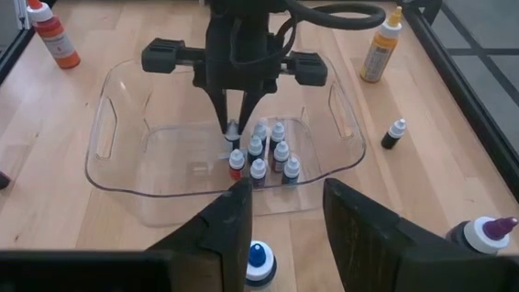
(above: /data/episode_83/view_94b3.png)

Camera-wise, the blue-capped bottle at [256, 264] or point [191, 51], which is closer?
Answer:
The blue-capped bottle at [256, 264] is nearer.
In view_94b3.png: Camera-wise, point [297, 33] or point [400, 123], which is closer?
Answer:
The closer one is point [400, 123].
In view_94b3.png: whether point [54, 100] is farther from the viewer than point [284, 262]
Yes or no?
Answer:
yes
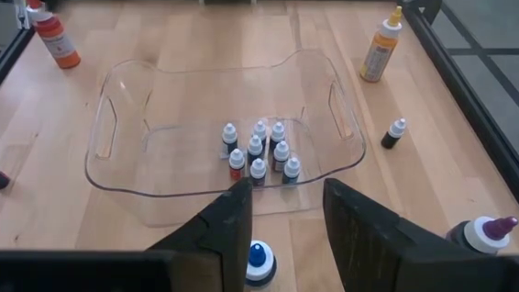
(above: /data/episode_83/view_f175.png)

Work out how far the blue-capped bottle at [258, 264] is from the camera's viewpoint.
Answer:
Depth: 230 millimetres.
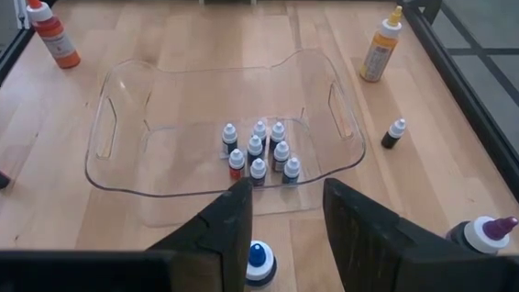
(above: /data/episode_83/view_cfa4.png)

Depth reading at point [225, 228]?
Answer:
The depth is 69 millimetres.
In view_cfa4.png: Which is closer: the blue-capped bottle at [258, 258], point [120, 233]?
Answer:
The blue-capped bottle at [258, 258] is nearer the lens.
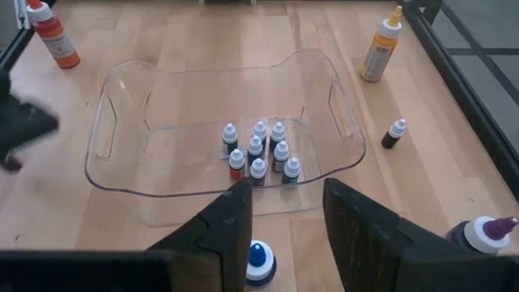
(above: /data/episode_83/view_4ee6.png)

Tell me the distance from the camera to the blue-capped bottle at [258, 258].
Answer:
It's roughly 230 millimetres from the lens.
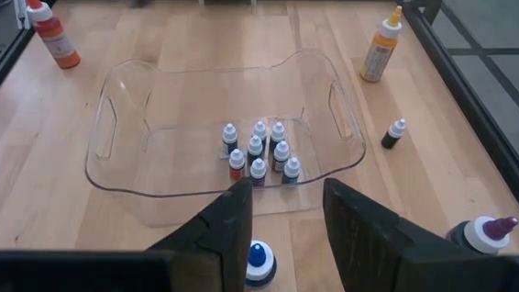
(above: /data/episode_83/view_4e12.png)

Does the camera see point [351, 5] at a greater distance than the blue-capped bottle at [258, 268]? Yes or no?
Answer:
yes
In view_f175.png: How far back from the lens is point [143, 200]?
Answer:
Roughly 349 millimetres.
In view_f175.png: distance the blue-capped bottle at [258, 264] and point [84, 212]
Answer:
It comes to 228 millimetres.
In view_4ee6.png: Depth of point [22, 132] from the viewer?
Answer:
I'd say 240 millimetres.
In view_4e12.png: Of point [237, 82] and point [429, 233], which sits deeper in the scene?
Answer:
Point [237, 82] is further away.
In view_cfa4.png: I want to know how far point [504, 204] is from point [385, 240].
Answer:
Roughly 420 millimetres in a straight line.
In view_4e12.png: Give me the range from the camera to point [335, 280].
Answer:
I'd say 307 millimetres.
